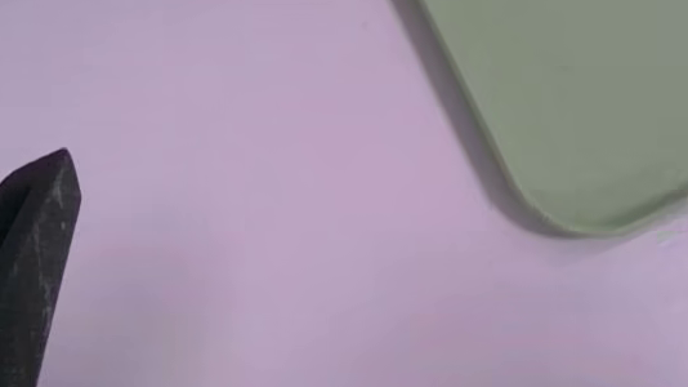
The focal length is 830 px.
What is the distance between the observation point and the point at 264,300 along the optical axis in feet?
0.994

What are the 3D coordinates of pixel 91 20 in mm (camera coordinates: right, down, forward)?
(-100, -68, 325)

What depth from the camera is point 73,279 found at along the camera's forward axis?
0.303 metres

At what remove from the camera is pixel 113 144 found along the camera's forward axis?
0.314m

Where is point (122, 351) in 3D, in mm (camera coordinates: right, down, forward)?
(-80, 57, 297)

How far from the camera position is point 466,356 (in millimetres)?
300

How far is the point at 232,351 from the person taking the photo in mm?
298

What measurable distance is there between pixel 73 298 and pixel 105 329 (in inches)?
0.66

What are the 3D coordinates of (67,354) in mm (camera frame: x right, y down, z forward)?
(-100, 58, 296)

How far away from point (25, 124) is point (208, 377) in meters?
0.119

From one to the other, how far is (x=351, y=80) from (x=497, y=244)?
0.274 ft

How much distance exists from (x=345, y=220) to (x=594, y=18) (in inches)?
5.00

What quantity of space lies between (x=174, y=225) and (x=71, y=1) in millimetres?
100

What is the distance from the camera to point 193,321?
0.986 ft

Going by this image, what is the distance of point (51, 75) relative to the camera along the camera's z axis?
32.0 centimetres

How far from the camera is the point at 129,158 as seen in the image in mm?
313

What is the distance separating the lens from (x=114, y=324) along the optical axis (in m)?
0.299

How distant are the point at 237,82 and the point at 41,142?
0.256 feet
